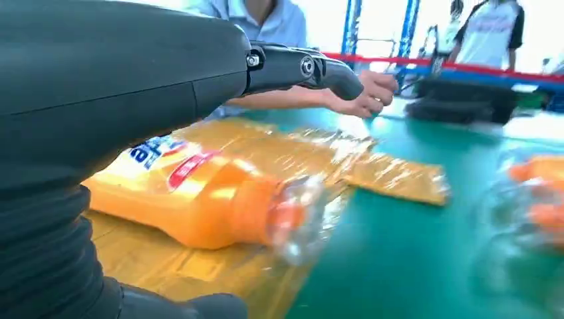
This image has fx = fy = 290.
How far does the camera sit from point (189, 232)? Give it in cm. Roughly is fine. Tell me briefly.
About 22cm from the camera.
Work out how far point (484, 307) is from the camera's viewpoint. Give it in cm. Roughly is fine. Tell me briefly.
Roughly 21cm from the viewpoint.
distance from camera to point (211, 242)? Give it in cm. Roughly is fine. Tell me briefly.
Depth: 23cm.
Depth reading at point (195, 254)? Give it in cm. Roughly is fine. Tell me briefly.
23cm or so.
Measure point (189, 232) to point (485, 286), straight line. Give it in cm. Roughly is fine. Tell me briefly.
Estimated: 24cm.
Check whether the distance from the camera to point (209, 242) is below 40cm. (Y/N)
Y
